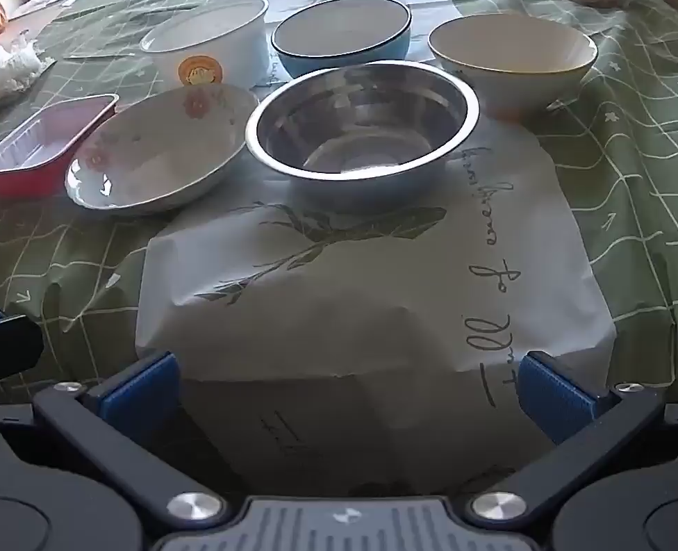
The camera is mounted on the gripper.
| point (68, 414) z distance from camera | 7.5 centimeters |
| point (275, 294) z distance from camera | 30.9 centimeters |
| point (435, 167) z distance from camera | 32.5 centimeters |
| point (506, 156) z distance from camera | 37.1 centimeters |
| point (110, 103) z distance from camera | 52.3 centimeters |
